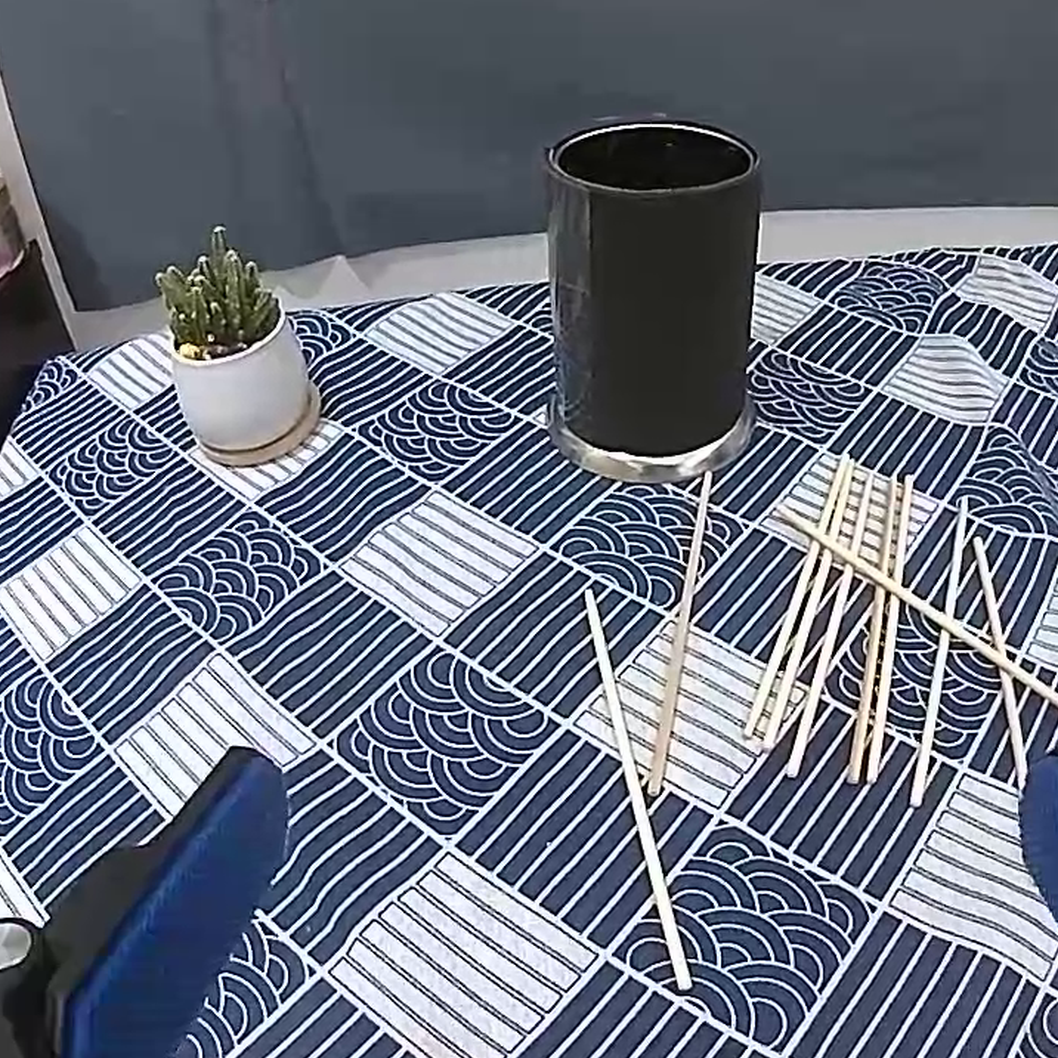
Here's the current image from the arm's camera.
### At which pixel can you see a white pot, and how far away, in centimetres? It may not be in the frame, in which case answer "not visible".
(232,367), 44.5 cm

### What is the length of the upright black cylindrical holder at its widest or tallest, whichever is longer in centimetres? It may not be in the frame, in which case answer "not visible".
about 19.4 cm

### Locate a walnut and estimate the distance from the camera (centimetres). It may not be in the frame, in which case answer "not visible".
not visible

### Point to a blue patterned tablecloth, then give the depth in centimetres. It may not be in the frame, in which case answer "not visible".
(387,958), 29.1 cm

